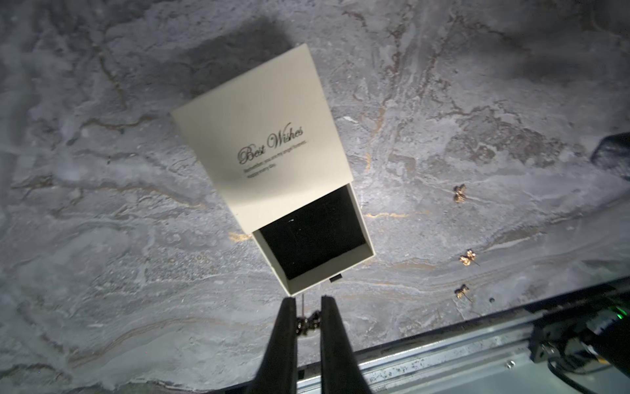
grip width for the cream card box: 77 millimeters
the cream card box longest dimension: 146 millimeters
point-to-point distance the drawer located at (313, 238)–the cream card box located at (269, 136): 82 millimeters
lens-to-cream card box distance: 125 millimeters
